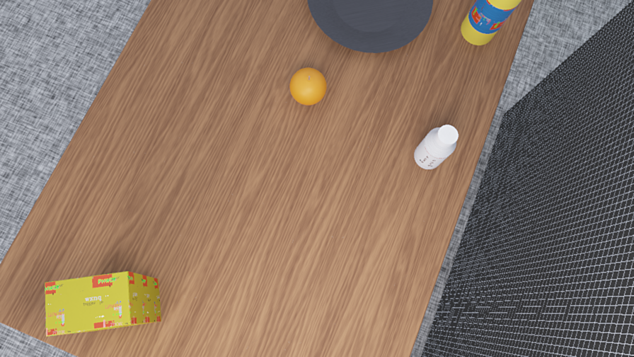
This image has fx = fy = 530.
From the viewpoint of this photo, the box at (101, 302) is 0.634 m away.
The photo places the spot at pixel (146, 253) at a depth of 0.815 m.
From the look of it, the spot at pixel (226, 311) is 0.802 m from the camera.
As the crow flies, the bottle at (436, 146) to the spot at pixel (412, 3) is 0.303 m.
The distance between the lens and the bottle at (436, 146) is 0.793 m.
